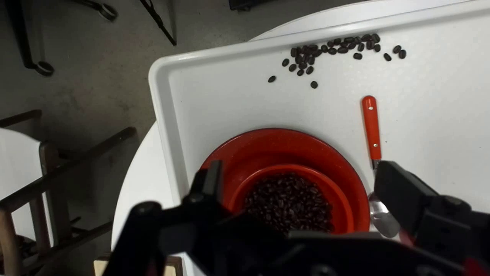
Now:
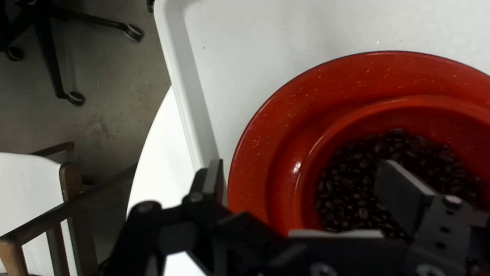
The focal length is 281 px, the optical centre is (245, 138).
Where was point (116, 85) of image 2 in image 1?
[87, 60]
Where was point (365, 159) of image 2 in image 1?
[272, 187]
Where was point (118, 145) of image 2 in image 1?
[88, 118]
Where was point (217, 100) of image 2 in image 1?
[188, 136]
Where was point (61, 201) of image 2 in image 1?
[41, 175]
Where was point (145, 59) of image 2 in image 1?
[117, 39]
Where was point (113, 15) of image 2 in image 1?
out of view
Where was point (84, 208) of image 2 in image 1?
[61, 180]
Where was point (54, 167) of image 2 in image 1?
[34, 144]
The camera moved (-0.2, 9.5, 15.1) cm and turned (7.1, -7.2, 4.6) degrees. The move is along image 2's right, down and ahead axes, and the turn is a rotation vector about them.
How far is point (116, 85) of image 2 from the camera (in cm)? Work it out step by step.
Match in image 1: (87, 60)
Lens distortion: small
Without the rotation = (87, 60) rotated by (-7.1, 7.2, -4.6) degrees = (130, 110)
Disparity in y = 110 - 85 = 25 px
Pixels from centre = 110 - 138 = -28 px
Depth = (focal length * move down - pixels from centre * move ahead) / disparity = (281 * 9.5 - (-28) * 15.1) / 25 = (2669.5 - (-422.8)) / 25 = 3092.3 / 25 = 123.7 cm
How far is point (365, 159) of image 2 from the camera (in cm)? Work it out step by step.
Match in image 1: (272, 187)
Lens distortion: small
Without the rotation = (272, 187) rotated by (-7.1, 7.2, -4.6) degrees = (315, 221)
Disparity in y = 221 - 159 = 62 px
Pixels from centre = 221 - 138 = 83 px
Depth = (focal length * move down - pixels from centre * move ahead) / disparity = (281 * 9.5 - 83 * 15.1) / 62 = (2669.5 - 1253.3) / 62 = 1416.2 / 62 = 22.8 cm
